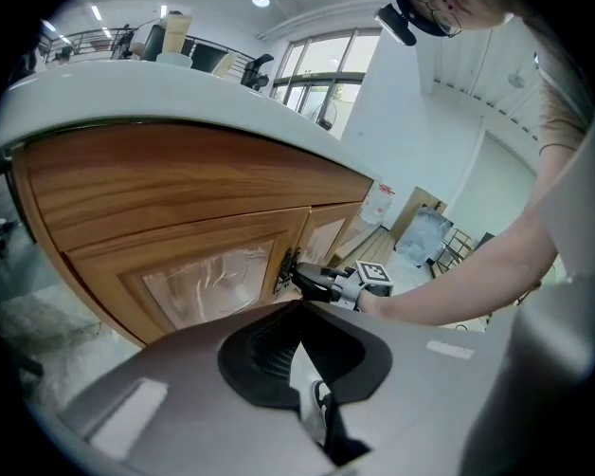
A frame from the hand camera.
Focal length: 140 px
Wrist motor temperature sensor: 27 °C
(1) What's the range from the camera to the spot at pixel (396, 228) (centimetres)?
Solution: 225.3 centimetres.
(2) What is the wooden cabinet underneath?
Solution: The wooden cabinet is under a white countertop.
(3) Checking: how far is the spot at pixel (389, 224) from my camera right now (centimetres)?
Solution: 232.6 centimetres.
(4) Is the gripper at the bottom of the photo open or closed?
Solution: Its dark jaws look at least partly open, with a gap between them.
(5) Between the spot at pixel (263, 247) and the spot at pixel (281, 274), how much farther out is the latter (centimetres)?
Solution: 8.5 centimetres.
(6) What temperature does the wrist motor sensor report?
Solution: 27 °C
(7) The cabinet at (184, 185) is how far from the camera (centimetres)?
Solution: 9.1 centimetres.
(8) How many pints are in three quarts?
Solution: Six pints
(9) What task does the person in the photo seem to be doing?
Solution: The person seems to be using a hand-held device to open or close a cabinet door.
